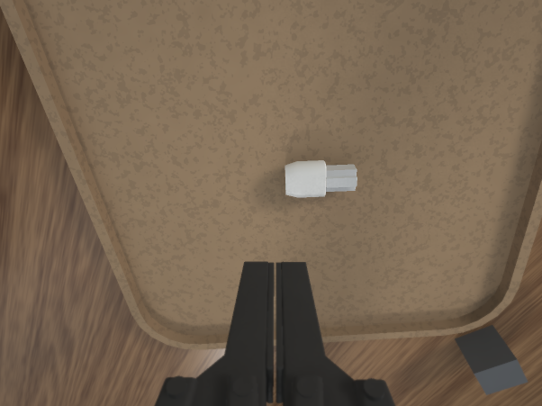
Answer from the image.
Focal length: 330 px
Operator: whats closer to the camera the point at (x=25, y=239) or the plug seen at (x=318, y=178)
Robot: The plug seen at (x=318, y=178)
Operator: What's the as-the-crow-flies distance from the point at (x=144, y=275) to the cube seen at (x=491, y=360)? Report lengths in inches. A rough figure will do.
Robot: About 9 inches
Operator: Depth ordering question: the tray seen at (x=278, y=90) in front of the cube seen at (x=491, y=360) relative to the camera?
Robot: Yes
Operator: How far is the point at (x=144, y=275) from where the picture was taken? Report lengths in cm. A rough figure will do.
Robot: About 21 centimeters
